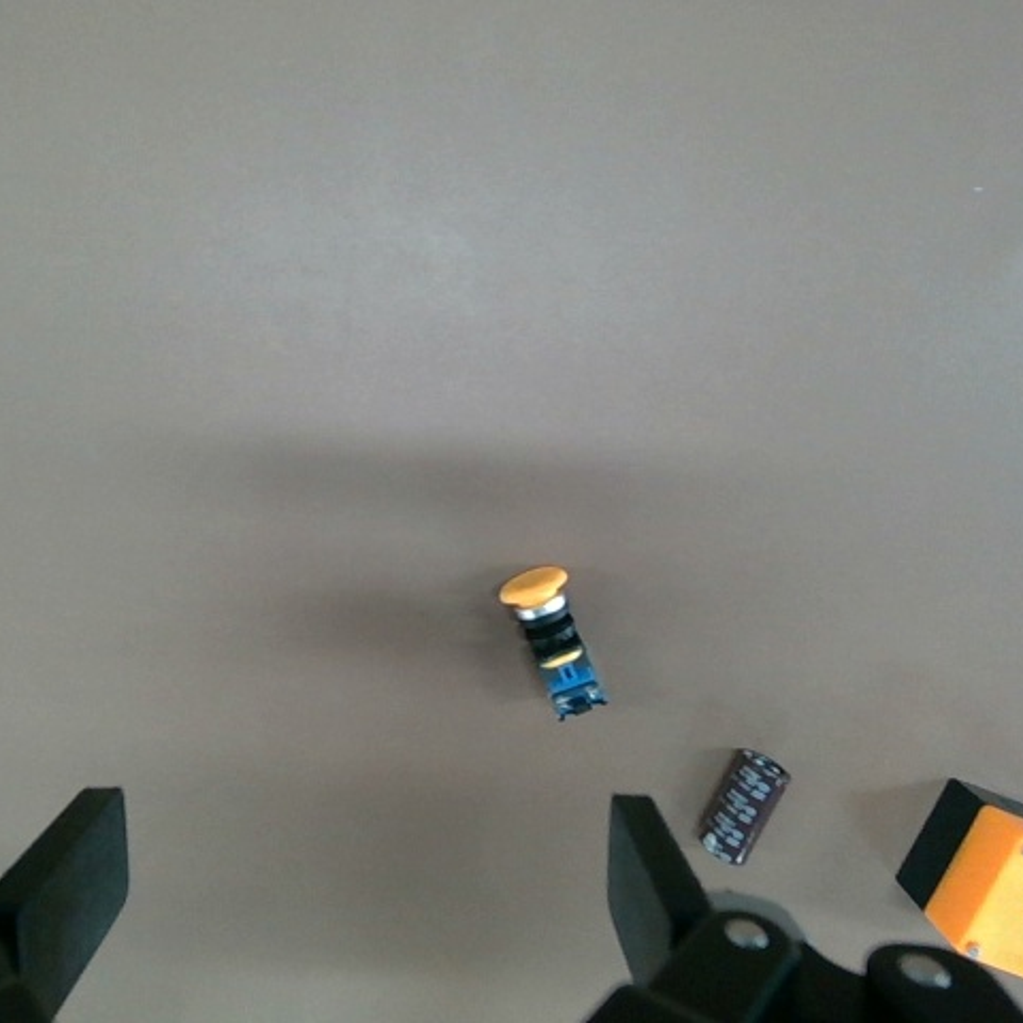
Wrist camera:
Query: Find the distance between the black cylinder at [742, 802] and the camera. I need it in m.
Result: The black cylinder at [742, 802] lies at roughly 0.474 m from the camera.
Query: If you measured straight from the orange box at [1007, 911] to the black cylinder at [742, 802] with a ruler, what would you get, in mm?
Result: Taking depth into account, the orange box at [1007, 911] and the black cylinder at [742, 802] are 144 mm apart.
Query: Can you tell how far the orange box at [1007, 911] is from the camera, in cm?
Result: From the lens, the orange box at [1007, 911] is about 44.2 cm away.
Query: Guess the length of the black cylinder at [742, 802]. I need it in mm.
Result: Along its longest axis, the black cylinder at [742, 802] measures 65 mm.
